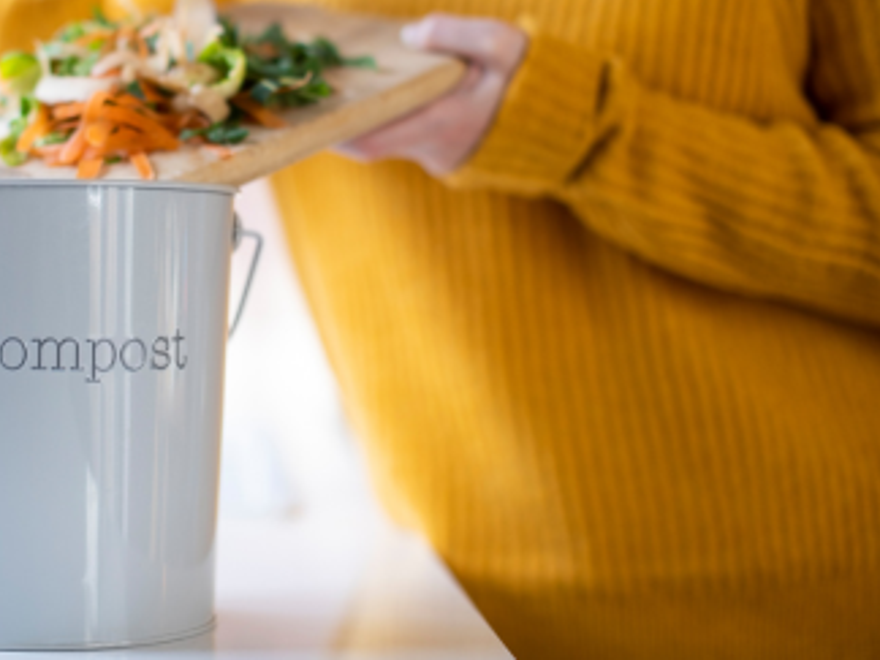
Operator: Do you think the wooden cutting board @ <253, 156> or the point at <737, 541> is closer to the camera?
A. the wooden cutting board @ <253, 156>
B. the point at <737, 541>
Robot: A
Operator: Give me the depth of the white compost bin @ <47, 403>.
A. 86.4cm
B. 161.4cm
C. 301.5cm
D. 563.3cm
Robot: A
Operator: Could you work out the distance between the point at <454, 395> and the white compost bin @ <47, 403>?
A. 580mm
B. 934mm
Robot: A
